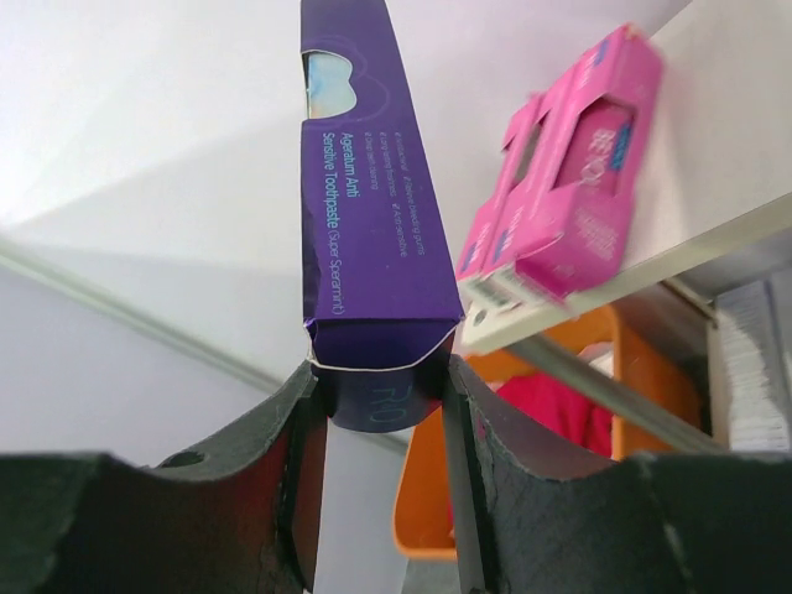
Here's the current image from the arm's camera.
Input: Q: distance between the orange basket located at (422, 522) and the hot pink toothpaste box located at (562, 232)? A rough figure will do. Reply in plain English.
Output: The Euclidean distance from the orange basket located at (422, 522) to the hot pink toothpaste box located at (562, 232) measures 0.57 metres.
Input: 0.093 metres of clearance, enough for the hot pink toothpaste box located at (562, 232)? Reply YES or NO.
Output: YES
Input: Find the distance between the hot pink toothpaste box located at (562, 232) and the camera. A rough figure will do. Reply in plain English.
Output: The depth of the hot pink toothpaste box located at (562, 232) is 0.22 metres.
